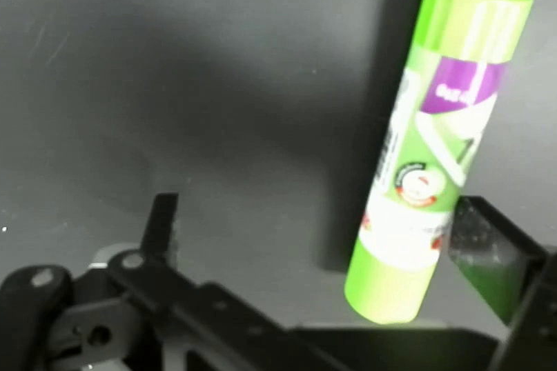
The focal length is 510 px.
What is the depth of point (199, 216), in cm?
17.8
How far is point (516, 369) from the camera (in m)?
0.07
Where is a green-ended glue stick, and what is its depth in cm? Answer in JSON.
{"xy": [471, 14], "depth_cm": 12.9}
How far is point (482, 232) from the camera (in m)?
0.14
